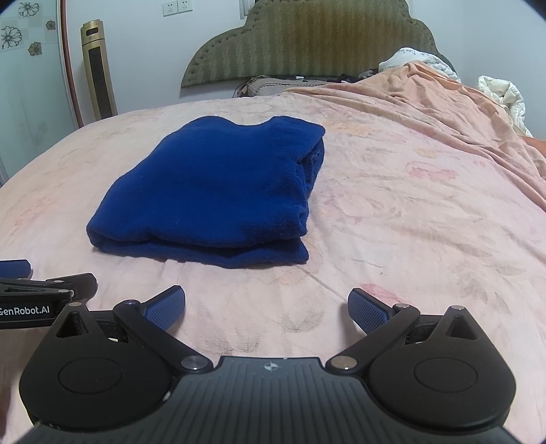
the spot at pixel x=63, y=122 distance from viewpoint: 40.8 in
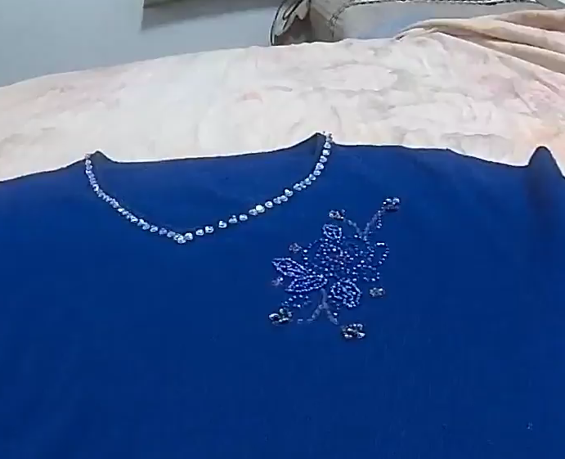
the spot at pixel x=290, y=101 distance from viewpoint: 21.8 in
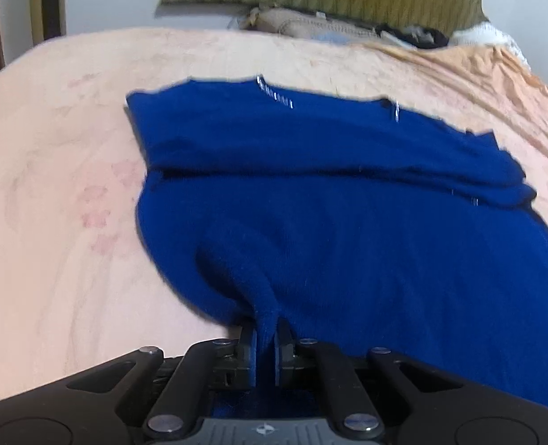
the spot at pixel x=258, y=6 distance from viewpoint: 47.7 in
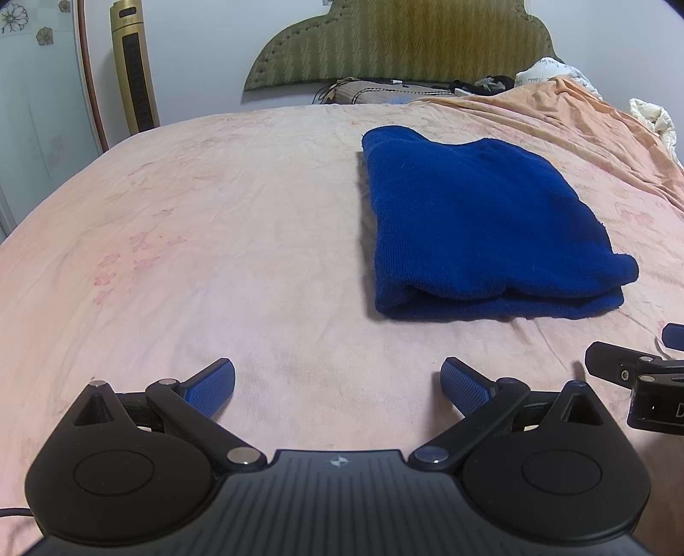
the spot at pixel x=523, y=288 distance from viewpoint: 6.7 in
